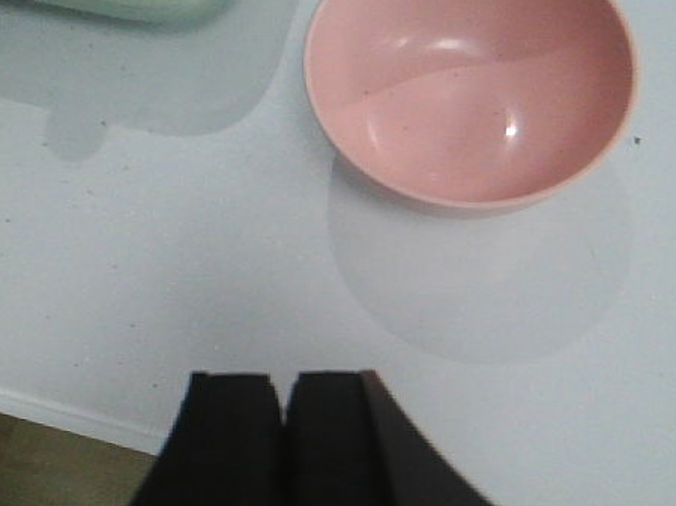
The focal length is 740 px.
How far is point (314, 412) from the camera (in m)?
0.102
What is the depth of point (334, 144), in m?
0.298
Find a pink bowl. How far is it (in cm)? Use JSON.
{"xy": [470, 62], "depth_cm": 35.8}
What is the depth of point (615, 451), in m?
0.302
